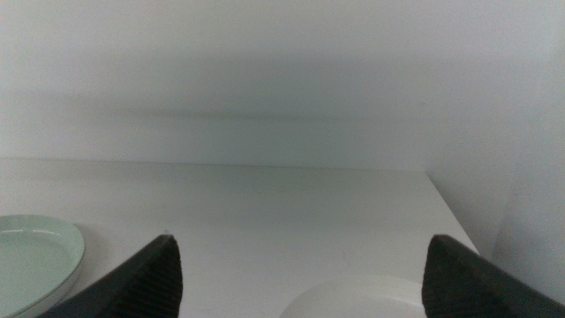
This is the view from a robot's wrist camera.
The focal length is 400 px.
1. What's the z-distance of the white bowl at (371, 296) from the camera? Roughly is fine. Write numbers in words.
Thirty-seven centimetres
2. If I'm looking through this camera, how far away is pixel (556, 304)? Roughly is fine. Write numbers in words.
Eight centimetres
3. What distance is pixel (467, 64) from the camera at? Roughly is fine. Write numbers in words.
Sixty centimetres
4. Is pixel (348, 227) at less than 33 centimetres from the camera? Write 1 for yes and 0 for no.
0
5. Seen from the camera, which is farther off, pixel (110, 265) or pixel (324, 193)?
Pixel (324, 193)
6. Looking at this photo, what's the depth of pixel (80, 80)? Roughly is fine. Write numbers in words.
Sixty-three centimetres
7. What's the depth of pixel (410, 177) in this frame? Roughly is fine. Write numbers in words.
Sixty-four centimetres
8. Kindly provide the distance between the white bowl at (371, 296) and pixel (410, 177). Roughly is fine. Write numbers in words.
Thirty-one centimetres
